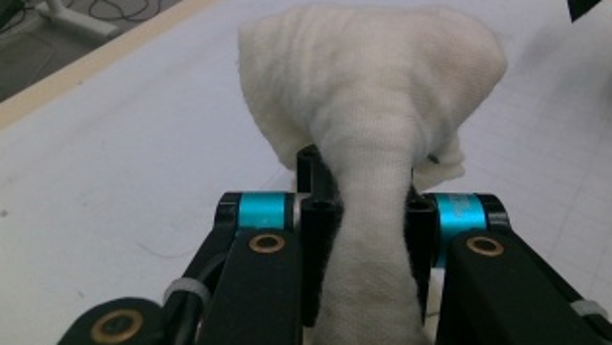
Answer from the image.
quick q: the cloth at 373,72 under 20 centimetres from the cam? yes
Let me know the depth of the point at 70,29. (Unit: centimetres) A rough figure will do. 169
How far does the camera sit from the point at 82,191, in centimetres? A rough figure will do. 31
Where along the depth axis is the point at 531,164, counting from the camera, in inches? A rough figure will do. 12
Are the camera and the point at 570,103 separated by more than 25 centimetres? yes
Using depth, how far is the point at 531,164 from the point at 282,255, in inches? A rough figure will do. 11
